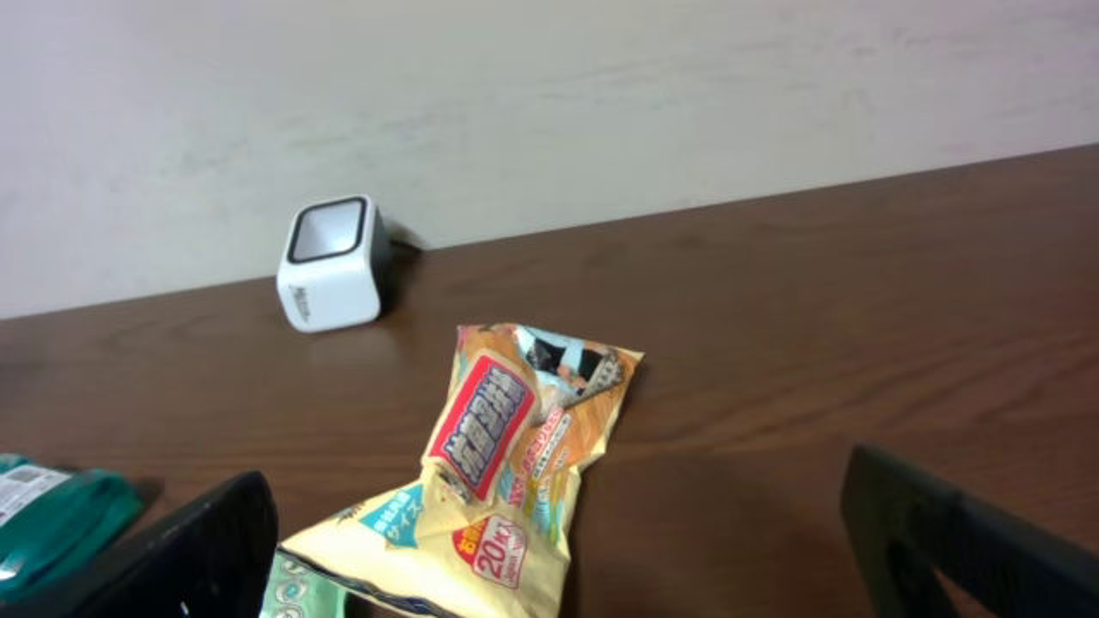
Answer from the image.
Determine the vector, in centimetres, from the camera's origin to the red label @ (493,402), with components along x right, y up, z backward.
(-2.8, -5.2, -30.5)
